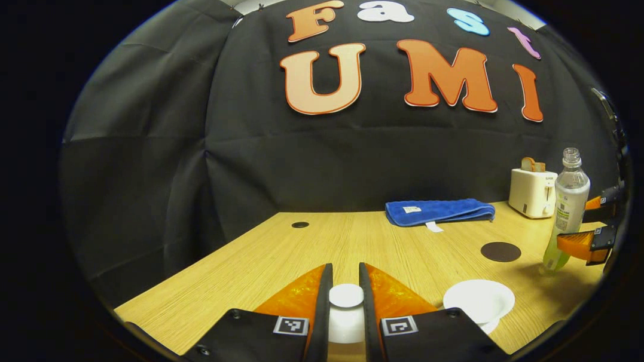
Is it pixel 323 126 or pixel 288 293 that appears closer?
pixel 288 293

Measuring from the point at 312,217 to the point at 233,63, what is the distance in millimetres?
796

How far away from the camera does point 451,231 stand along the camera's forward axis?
40.2 cm

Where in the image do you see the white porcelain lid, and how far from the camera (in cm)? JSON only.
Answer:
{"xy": [346, 297], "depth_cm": 9.4}

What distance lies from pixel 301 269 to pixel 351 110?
543 millimetres

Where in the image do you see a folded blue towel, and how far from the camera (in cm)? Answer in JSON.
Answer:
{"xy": [439, 211], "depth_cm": 49.4}

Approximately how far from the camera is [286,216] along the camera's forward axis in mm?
695

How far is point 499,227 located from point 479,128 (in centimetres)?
37.1

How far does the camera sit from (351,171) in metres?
0.642

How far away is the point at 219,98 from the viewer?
620mm

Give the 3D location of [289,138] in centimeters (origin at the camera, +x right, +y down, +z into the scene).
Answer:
(-11.9, -17.2, 65.9)

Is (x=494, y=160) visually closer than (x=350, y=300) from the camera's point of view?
No

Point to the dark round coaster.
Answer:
(501,251)

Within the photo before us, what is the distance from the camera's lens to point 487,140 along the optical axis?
1.491 ft

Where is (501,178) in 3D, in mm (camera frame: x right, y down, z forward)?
(659, -18, 476)

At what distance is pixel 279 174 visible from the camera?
0.695 meters

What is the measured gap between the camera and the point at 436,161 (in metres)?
0.539

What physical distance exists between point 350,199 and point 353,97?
0.405 m

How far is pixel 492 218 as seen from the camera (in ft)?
1.263

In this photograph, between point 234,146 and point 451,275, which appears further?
point 234,146
